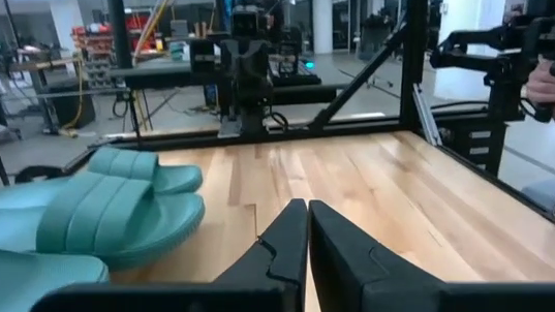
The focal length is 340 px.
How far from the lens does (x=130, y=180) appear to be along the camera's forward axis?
0.354 meters

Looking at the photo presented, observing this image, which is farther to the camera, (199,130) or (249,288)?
(199,130)

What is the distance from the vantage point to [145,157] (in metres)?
0.396

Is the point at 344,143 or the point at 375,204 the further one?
the point at 344,143

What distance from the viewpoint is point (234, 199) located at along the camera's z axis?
49.0 cm

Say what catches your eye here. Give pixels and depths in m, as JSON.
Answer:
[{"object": "slides", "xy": [120, 209], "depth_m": 0.316}]

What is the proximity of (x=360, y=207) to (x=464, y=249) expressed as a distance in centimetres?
13.3

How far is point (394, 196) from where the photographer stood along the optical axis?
0.465 meters

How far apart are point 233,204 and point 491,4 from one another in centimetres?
353.2

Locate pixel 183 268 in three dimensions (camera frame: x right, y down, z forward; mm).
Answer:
(-100, 119, 355)

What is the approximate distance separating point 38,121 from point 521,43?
13.112ft

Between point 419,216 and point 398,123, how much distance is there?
1.104 feet

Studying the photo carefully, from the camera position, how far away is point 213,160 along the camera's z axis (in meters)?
0.623

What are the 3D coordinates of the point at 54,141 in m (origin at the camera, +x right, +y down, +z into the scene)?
(-1.968, -0.132, 2.921)

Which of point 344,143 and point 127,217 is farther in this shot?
point 344,143

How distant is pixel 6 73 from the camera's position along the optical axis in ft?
10.073

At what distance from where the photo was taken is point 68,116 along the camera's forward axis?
325.0 centimetres

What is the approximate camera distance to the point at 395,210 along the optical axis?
1.426ft
